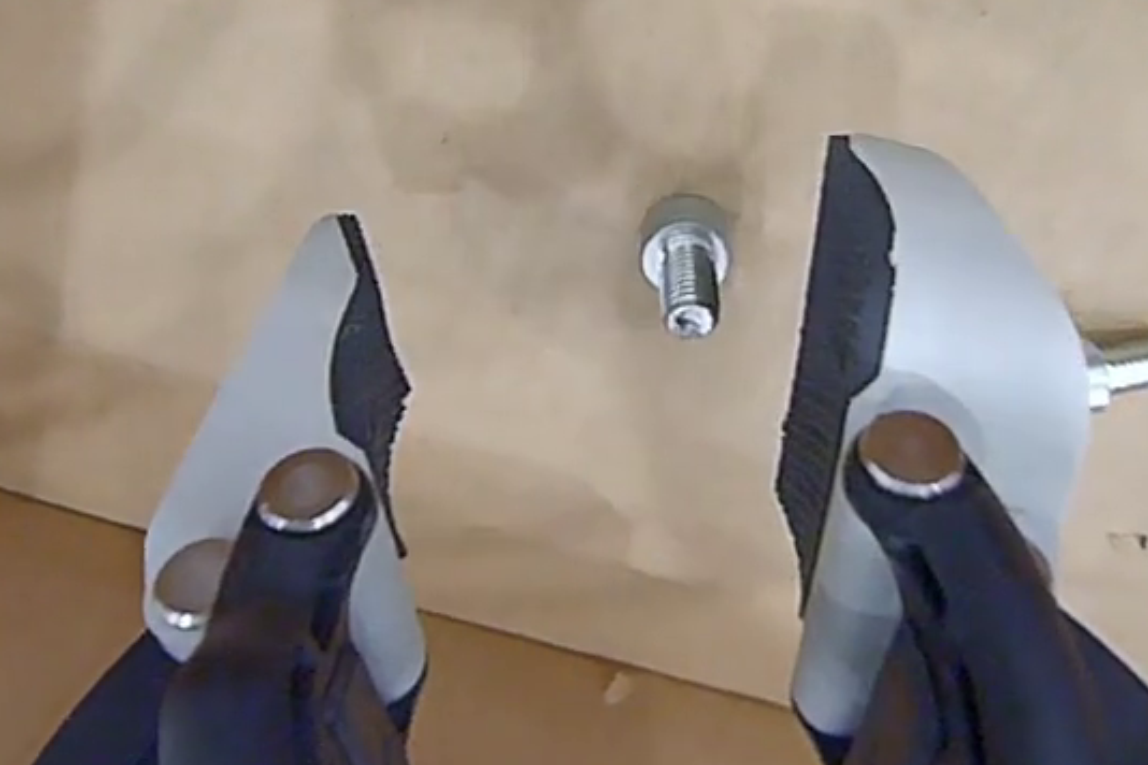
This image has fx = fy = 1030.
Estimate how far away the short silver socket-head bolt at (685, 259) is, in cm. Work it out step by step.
True size ≈ 2.0 cm
Edge pixels: (685, 194), (685, 338)
Size in pixels = 338 − 194 = 144 px
Distance from the camera = focal length × true size / size in pixels = 1030 × 2.0 / 144 = 14.3 cm
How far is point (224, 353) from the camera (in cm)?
16.2
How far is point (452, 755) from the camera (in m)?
0.17
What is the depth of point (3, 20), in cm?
13.3
